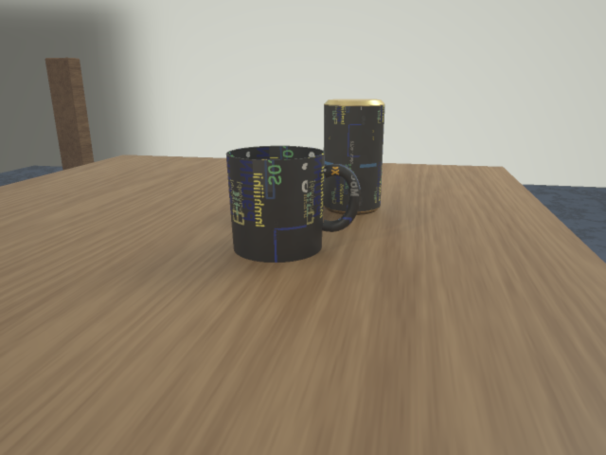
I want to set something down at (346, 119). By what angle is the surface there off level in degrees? roughly 90°
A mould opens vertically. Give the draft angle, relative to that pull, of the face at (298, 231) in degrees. roughly 2°
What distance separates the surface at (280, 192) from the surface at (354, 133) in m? roughly 0.158 metres
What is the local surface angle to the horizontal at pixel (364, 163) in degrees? roughly 90°
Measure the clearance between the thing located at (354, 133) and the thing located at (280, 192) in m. roughly 0.077 metres
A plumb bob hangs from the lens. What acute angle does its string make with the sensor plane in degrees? roughly 17°
